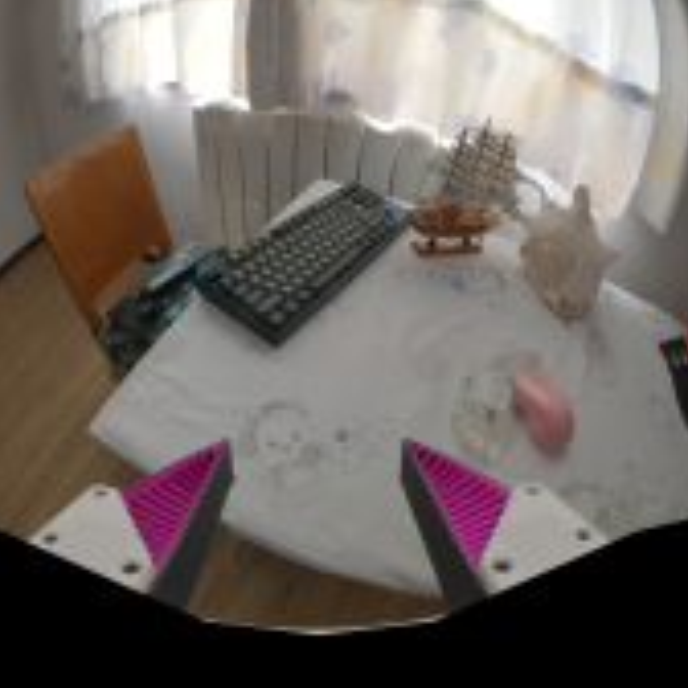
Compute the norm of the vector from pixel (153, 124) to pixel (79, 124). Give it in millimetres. About 522 millimetres, straight-line.
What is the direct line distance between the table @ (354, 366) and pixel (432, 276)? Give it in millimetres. approx 215 millimetres
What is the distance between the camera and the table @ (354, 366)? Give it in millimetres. Around 403 millimetres.
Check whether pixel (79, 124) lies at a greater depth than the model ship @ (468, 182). yep
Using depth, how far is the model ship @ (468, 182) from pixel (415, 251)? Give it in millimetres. I get 146 millimetres.
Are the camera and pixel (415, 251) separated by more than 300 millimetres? yep
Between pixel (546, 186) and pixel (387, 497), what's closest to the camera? The closer one is pixel (387, 497).
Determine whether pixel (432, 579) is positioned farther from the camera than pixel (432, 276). nope
